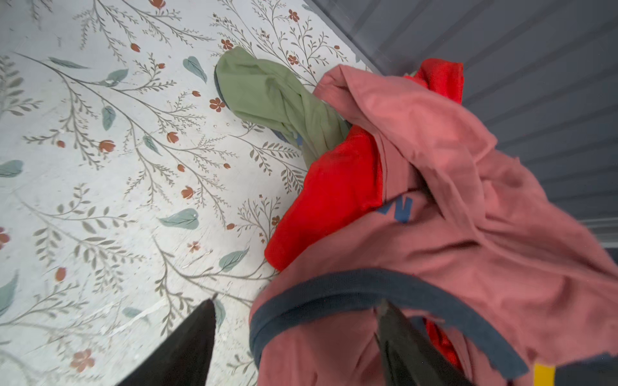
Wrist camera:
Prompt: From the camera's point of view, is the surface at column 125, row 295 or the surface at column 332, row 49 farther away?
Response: the surface at column 332, row 49

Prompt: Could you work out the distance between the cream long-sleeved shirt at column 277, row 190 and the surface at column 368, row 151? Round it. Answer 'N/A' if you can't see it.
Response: N/A

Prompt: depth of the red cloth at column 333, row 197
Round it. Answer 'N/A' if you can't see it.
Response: about 21 cm

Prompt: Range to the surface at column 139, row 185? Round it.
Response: about 20 cm

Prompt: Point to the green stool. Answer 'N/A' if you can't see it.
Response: N/A

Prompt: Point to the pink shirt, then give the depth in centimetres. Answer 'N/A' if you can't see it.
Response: column 451, row 234, 16 cm

